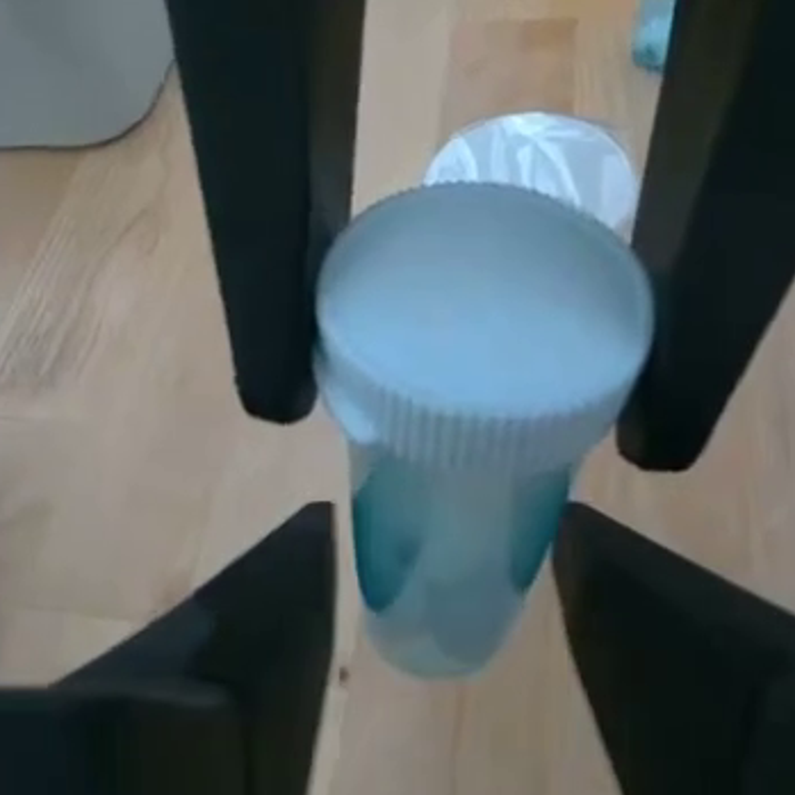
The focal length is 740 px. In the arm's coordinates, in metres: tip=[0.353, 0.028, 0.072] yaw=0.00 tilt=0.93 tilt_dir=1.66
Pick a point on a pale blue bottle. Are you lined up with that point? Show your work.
Pale blue bottle: pixel (433, 552)
Going straight down, the gripper lands at: (450, 539)
Error right in the image: about -0.001 m
Error up in the image: about -0.015 m
Image right, in the arm's axes = (cos(yaw), sin(yaw)) = (cos(0.00), sin(0.00)) = (1.000, 0.000)
Image up, in the arm's axes = (-sin(yaw), cos(yaw)) = (0.000, 1.000)
Move = error right * image right + error up * image up = -0.001 * (1.000, 0.000) + (-0.015) * (0.000, 1.000) = (-0.001, -0.015) m
Target = tip + move = (0.353, 0.028) + (-0.001, -0.015) = (0.352, 0.013) m
Distance to move = sqrt((-0.001)^2 + (-0.015)^2) = 0.015 m
Lined up (within 0.02 m)? 0.015 < 0.02, so yes
